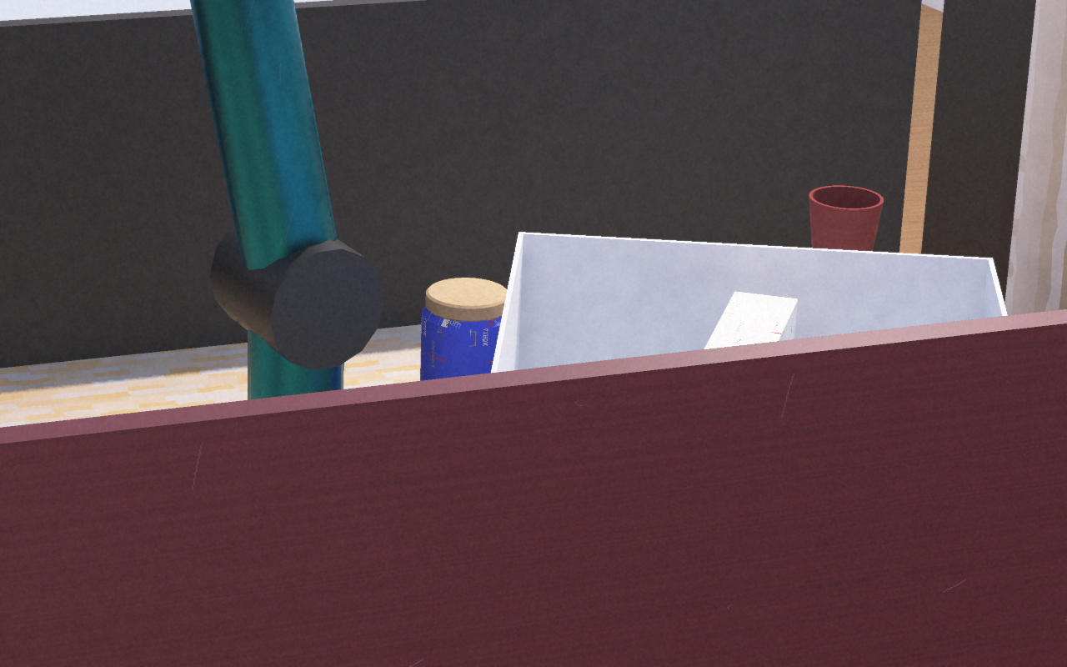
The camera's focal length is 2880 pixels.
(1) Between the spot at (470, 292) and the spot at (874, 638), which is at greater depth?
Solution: spot at (470, 292)
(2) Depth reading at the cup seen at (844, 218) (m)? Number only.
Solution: 2.65
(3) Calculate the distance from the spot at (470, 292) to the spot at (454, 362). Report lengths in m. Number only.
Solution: 0.06
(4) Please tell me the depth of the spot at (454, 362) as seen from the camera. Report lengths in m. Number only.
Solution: 2.48
